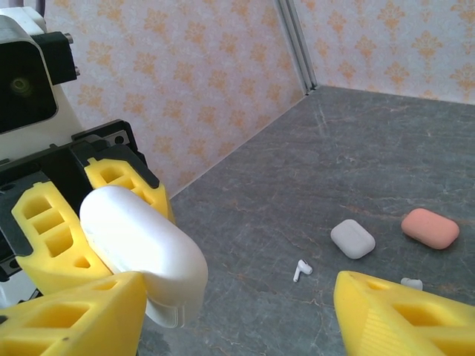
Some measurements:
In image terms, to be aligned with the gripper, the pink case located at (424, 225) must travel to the left.
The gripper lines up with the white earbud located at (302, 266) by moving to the right.
